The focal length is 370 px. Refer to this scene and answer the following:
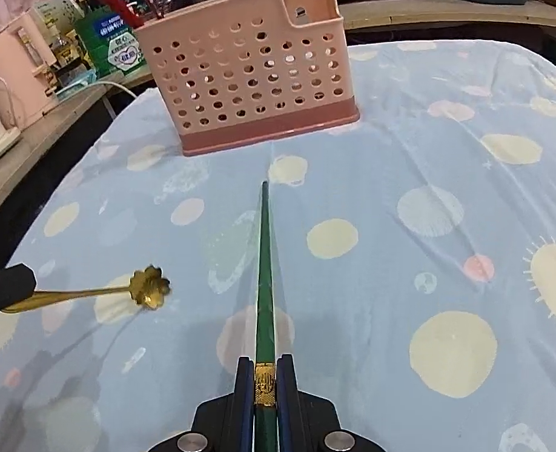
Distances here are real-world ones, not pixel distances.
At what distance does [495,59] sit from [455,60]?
0.205 ft

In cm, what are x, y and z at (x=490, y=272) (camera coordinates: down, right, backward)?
(2.3, 12.3, -19.1)

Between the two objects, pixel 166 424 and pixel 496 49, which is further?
pixel 496 49

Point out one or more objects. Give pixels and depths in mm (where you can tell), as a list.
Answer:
- small gold flower-headed spoon (143,288): 240 mm
- green chopstick (264,282)

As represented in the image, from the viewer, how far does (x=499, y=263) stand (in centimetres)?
19.4

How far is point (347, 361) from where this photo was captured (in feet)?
0.58

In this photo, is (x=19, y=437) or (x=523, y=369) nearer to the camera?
(x=523, y=369)

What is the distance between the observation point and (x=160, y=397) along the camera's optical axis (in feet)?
0.61

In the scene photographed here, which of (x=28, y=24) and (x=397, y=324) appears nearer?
(x=397, y=324)

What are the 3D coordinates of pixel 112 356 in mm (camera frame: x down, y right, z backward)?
(82, -108, -215)

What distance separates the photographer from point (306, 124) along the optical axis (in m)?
0.36

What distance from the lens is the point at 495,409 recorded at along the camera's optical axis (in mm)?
137

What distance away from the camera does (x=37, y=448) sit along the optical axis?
173mm

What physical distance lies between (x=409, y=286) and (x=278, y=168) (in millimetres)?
159

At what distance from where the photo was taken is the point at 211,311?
0.737 ft

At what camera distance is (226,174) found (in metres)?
0.33

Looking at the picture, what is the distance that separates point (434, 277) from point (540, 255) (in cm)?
7.4

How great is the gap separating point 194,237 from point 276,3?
8.17 inches
